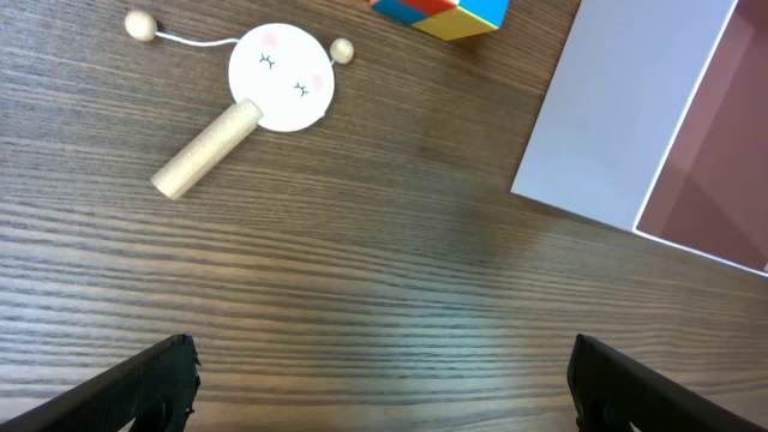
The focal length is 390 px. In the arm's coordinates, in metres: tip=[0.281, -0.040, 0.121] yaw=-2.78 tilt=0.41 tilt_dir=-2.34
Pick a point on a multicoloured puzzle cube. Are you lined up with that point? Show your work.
Multicoloured puzzle cube: pixel (451, 18)
Where the gripper would land: (293, 211)
Offset right in the image: about 0.074 m
Offset up in the image: about 0.098 m
Image right, in the arm's axes = (cos(yaw), sin(yaw)) = (cos(-2.78), sin(-2.78)) = (-0.935, -0.354)
Image up, in the arm's axes = (-sin(yaw), cos(yaw)) = (0.354, -0.935)
Move = offset right * image right + offset up * image up = 0.074 * (-0.935, -0.354) + 0.098 * (0.354, -0.935) = (-0.034, -0.118) m
Target = tip + move = (0.281, -0.040) + (-0.034, -0.118) = (0.247, -0.158) m
Distance to move = sqrt((-0.034)^2 + (-0.118)^2) = 0.123 m
Lined up (within 0.02 m)? 0.123 >= 0.02, so no
